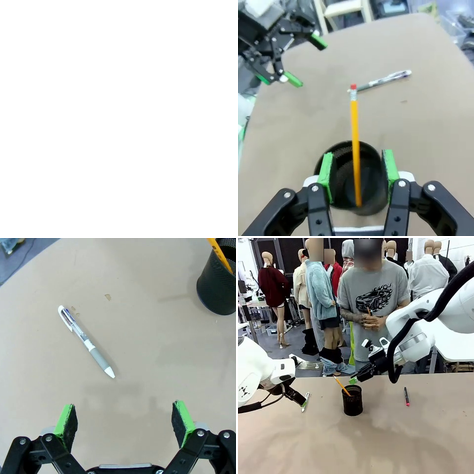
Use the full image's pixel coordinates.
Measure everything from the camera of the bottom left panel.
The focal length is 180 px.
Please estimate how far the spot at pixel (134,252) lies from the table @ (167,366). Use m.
0.199 metres
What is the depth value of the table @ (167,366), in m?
0.240 metres
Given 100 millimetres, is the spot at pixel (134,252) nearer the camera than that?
No
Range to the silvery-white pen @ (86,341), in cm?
25.2 centimetres
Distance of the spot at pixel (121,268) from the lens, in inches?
10.6 inches
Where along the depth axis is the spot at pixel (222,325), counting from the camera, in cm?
23.5 centimetres
